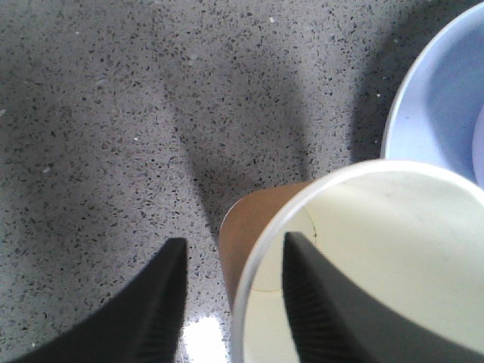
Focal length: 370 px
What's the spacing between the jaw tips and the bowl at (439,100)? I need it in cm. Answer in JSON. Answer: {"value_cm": 19.3}
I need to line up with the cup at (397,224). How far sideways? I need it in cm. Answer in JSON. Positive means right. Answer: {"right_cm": 6.2}
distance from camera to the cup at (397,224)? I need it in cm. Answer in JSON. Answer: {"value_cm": 14.4}
